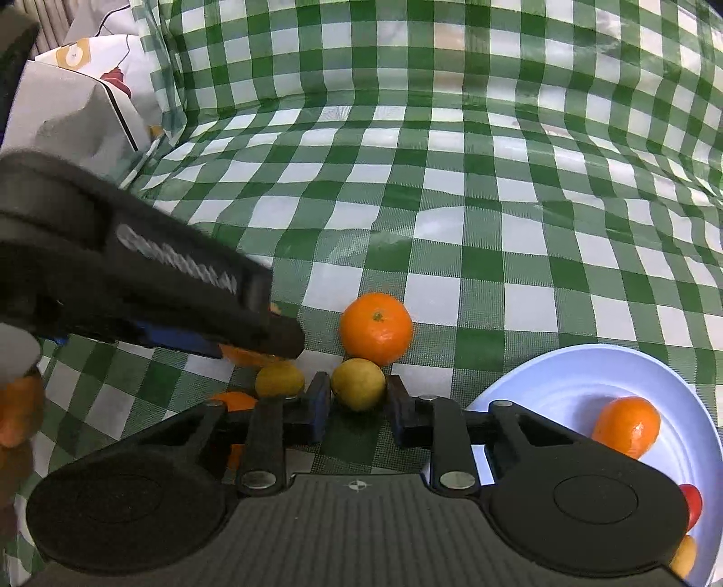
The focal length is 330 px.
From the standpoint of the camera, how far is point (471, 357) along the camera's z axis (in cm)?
17.3

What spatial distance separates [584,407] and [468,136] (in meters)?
0.252

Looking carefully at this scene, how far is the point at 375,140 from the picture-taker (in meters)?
0.290

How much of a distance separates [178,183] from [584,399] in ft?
1.209

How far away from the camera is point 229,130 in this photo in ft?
1.144

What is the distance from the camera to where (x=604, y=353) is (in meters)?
0.136

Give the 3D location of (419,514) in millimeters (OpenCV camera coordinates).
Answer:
(10, 36, 48)

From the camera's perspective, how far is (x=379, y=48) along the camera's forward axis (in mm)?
289

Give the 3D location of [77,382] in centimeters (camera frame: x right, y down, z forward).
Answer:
(-19.9, 5.8, 17.3)

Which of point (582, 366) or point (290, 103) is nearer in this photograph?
point (582, 366)

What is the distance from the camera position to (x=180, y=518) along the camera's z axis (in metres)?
0.041

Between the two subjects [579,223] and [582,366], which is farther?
[579,223]

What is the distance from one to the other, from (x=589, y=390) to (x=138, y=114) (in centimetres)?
49.1

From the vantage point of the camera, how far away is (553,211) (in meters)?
0.222

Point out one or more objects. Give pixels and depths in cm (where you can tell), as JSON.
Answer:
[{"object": "small lemon", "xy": [359, 383], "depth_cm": 13.3}, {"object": "plate", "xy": [565, 375], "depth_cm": 14.1}, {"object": "loose orange", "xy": [375, 327], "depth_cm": 16.4}, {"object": "white appliance", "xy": [86, 109]}, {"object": "red fruit", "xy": [694, 500]}]

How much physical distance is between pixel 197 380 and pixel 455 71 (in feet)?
1.222

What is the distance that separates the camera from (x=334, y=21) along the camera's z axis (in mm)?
273

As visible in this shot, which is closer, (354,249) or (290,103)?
(354,249)
